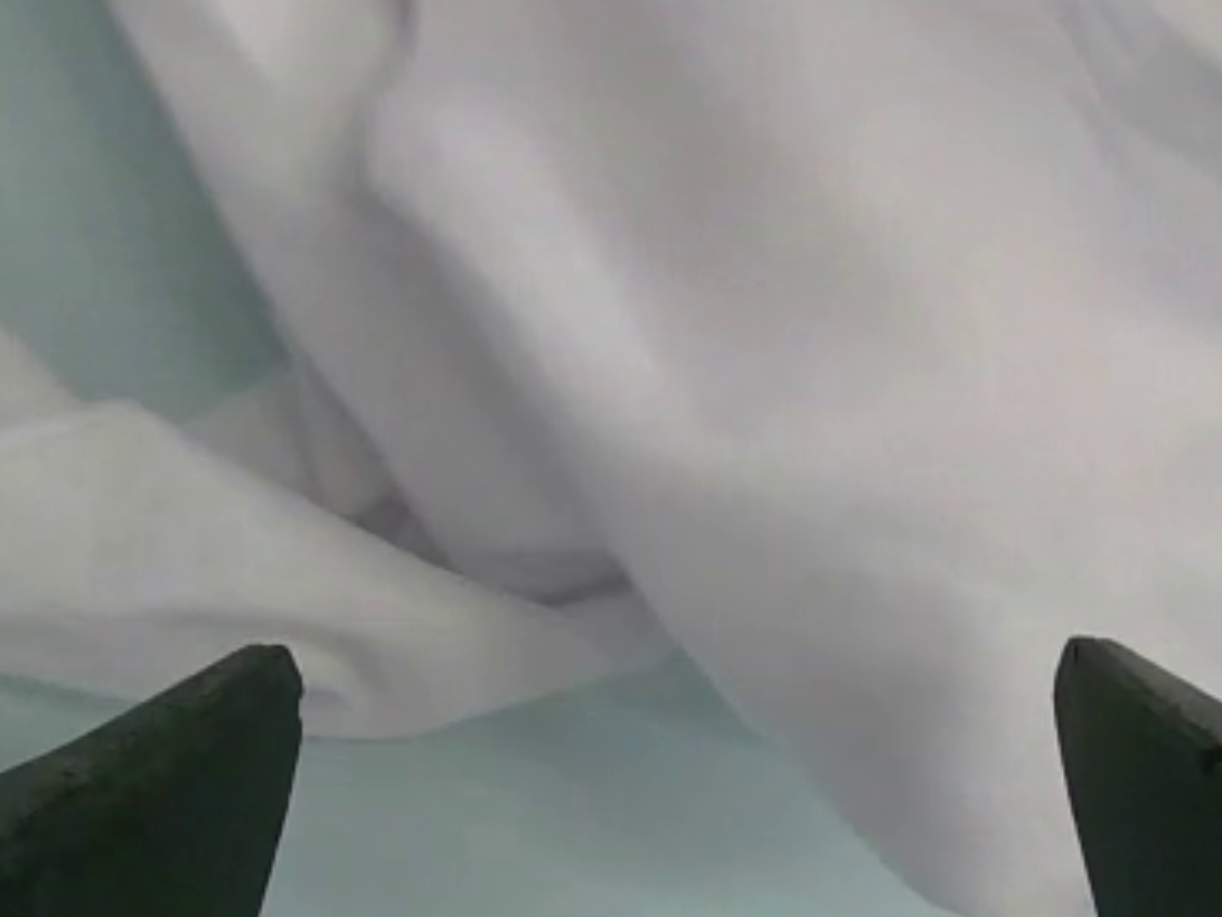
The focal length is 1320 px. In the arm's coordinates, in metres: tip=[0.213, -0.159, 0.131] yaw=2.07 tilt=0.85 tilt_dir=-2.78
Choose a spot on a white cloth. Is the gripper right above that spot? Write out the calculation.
White cloth: pixel (800, 253)
Going straight down, the gripper lands at: (605, 601)
Offset right in the image ≈ 0.019 m
Offset up in the image ≈ 0.051 m
Image right, in the arm's axes = (cos(yaw), sin(yaw)) = (cos(2.07), sin(2.07)) = (-0.479, 0.878)
Image up, in the arm's axes = (-sin(yaw), cos(yaw)) = (-0.878, -0.479)
Move = offset right × image right + offset up × image up = 0.019 × (-0.479, 0.878) + 0.051 × (-0.878, -0.479) = (-0.054, -0.008) m
Goal = tip + move = (0.213, -0.159) + (-0.054, -0.008) = (0.159, -0.167) m
Distance to move = √((-0.054)² + (-0.008)²) = 0.055 m
Lined up (within 0.02 m)? 0.055 ≥ 0.02, so no
